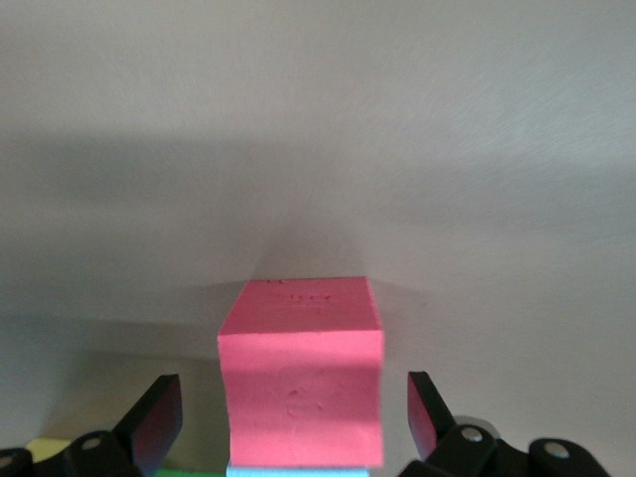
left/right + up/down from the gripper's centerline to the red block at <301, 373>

0.1 inches right, then 0.6 inches up.

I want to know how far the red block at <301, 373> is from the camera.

Around 5.4 inches.

